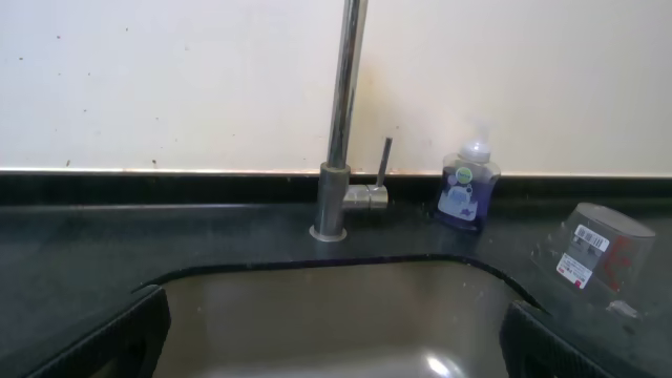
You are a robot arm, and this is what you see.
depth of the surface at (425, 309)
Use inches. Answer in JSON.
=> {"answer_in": 18.1}
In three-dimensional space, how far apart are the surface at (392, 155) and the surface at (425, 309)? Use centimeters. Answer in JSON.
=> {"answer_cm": 23.4}
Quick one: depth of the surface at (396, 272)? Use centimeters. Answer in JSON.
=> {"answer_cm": 42.7}
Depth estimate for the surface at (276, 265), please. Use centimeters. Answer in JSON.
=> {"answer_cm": 38.3}
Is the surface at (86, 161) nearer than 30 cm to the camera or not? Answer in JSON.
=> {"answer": false}
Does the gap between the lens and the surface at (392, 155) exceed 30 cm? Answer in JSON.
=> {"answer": true}
